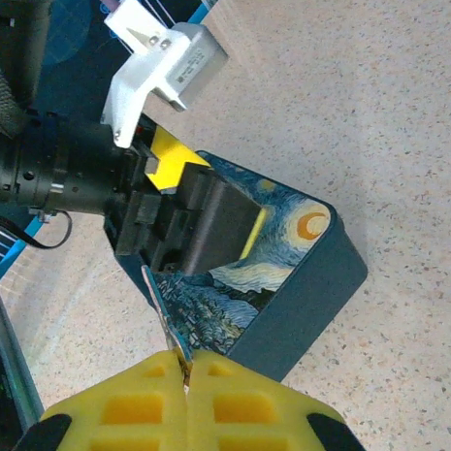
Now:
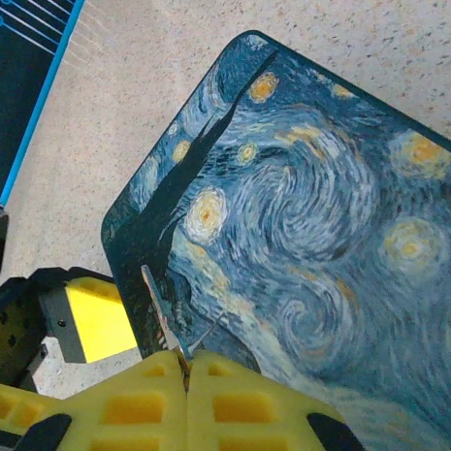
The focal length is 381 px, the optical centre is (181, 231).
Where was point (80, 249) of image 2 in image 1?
hidden
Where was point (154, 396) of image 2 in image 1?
on the gripper
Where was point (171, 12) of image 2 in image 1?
[276, 63]
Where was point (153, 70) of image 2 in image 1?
[254, 101]
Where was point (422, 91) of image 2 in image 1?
out of view
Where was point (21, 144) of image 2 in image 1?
hidden
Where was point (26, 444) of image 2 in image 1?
on the gripper
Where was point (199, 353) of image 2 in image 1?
on the gripper
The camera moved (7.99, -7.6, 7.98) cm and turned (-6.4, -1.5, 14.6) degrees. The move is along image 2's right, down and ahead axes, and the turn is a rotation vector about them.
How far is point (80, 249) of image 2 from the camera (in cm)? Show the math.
In image 1: hidden, so can't triangulate
Depth by eye ≈ 38.0 cm
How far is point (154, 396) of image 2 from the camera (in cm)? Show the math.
In image 1: it moves with the camera, so can't triangulate
Depth by eye ≈ 7.2 cm
